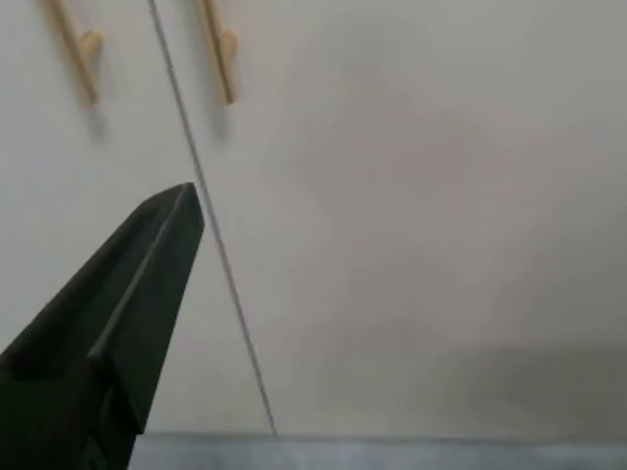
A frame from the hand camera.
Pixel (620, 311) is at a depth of 46.4cm.
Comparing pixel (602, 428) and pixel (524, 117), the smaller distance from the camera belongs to pixel (524, 117).
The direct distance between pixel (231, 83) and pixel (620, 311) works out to 36.4cm.
